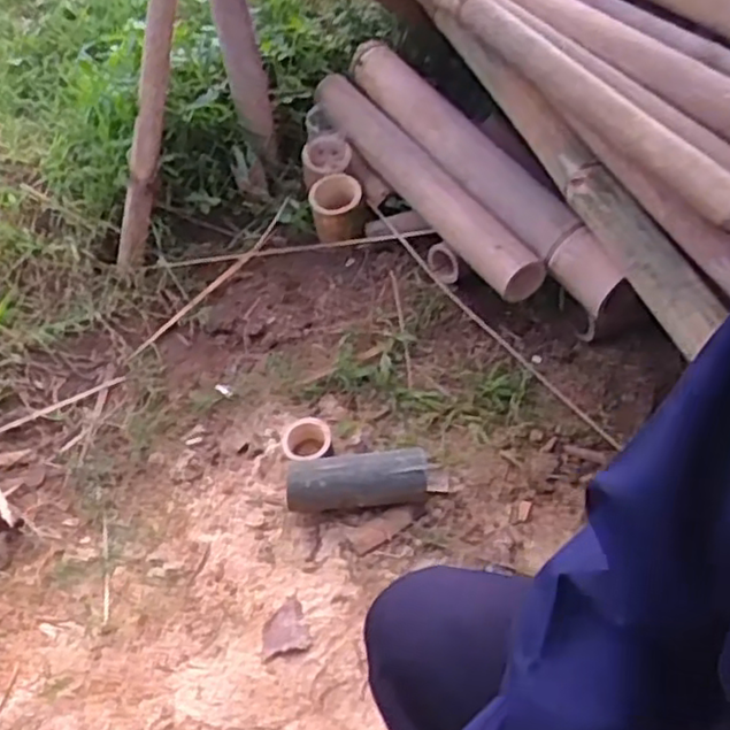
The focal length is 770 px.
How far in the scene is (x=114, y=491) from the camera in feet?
3.23

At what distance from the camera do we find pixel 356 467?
89.0 cm

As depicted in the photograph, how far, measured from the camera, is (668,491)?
1.141 feet

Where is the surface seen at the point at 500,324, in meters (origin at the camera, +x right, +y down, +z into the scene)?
(0.190, -0.057, 1.084)

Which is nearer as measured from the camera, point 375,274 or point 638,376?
point 638,376

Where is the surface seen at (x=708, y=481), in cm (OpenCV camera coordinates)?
(14.9, 5.0, 33.9)

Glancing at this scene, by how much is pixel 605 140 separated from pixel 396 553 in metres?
0.52

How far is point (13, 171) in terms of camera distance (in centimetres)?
123.5

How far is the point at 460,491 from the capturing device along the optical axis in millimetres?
934

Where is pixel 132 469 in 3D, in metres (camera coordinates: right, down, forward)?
(-0.300, 0.135, 0.999)

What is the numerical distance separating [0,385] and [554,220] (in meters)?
0.79

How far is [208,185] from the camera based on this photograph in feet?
3.95

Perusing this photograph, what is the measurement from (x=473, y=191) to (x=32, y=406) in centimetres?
68.4

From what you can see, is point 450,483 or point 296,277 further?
point 296,277

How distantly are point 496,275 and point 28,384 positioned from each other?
2.181ft

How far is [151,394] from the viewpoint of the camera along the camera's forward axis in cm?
106.6

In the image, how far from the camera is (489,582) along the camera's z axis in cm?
60.8

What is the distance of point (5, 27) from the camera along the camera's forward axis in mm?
1473

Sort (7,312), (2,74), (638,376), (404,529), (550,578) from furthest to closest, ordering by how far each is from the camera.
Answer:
(2,74) → (7,312) → (638,376) → (404,529) → (550,578)

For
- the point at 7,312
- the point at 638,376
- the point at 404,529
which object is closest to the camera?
the point at 404,529

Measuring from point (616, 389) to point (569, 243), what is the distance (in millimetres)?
200

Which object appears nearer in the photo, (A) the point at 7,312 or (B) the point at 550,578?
(B) the point at 550,578

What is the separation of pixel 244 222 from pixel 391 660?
0.81 m
